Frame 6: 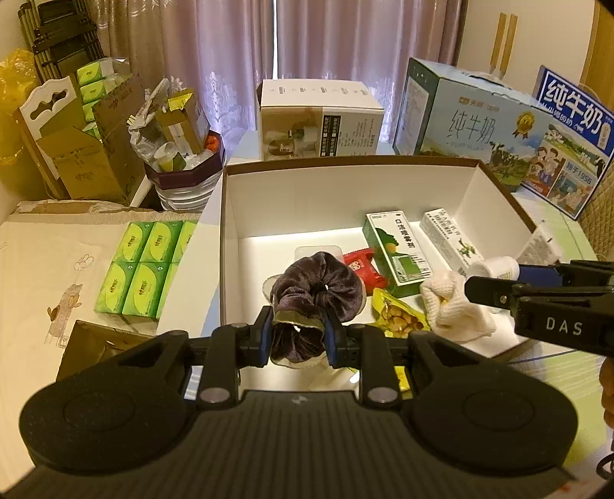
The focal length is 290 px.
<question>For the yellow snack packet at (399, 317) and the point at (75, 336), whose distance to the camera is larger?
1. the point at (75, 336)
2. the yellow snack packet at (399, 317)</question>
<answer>1</answer>
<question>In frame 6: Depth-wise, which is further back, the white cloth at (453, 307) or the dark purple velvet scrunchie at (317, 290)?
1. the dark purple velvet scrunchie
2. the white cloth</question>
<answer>2</answer>
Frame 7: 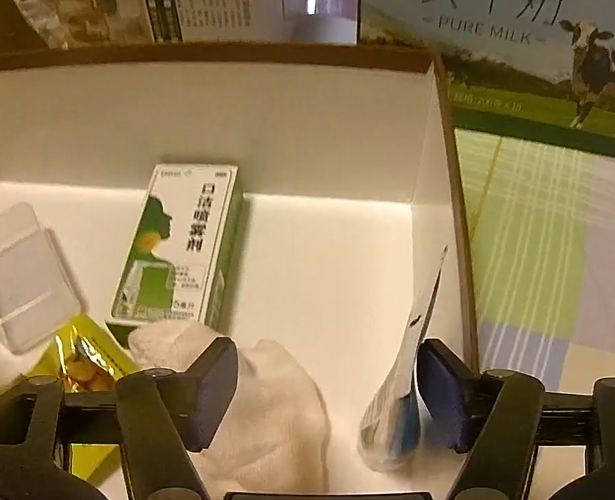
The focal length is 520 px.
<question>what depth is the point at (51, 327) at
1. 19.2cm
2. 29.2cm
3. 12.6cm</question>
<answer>2</answer>
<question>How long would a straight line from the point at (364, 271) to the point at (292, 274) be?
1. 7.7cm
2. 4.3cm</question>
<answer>2</answer>
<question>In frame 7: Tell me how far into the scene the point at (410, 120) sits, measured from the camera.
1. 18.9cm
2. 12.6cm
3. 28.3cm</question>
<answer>3</answer>
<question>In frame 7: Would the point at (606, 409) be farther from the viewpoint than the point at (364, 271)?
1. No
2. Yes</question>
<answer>1</answer>
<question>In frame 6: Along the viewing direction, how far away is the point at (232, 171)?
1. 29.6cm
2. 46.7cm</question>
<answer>1</answer>
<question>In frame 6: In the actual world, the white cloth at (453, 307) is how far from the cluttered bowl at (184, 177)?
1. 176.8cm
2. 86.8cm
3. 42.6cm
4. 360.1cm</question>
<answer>2</answer>
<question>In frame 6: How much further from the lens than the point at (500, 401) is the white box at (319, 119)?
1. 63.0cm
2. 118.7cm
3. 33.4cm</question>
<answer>3</answer>
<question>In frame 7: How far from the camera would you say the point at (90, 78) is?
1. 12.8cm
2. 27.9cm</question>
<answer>2</answer>
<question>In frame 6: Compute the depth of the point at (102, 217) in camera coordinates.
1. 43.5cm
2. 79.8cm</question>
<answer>2</answer>
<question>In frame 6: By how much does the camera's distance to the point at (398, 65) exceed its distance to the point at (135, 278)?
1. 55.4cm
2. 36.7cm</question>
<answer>1</answer>
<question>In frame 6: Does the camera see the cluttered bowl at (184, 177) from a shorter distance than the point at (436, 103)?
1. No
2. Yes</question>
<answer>1</answer>
